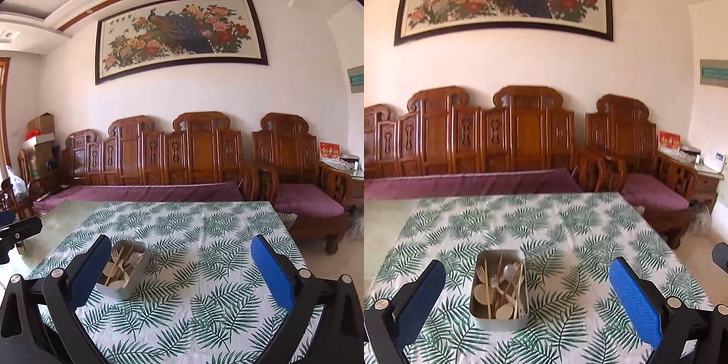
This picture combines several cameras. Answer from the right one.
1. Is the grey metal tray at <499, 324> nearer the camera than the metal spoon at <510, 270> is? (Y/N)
Y
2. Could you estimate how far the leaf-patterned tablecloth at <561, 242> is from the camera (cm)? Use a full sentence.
In camera coordinates, the leaf-patterned tablecloth at <561, 242> has a depth of 63.5 centimetres.
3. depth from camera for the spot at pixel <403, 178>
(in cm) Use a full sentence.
The spot at pixel <403, 178> sits 130.0 centimetres from the camera.
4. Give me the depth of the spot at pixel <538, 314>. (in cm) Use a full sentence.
The spot at pixel <538, 314> sits 38.6 centimetres from the camera.
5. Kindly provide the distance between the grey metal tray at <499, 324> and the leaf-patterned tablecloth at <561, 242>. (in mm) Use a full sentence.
The segment joining the grey metal tray at <499, 324> and the leaf-patterned tablecloth at <561, 242> has a length of 353 millimetres.
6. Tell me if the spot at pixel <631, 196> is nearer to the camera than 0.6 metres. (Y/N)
N
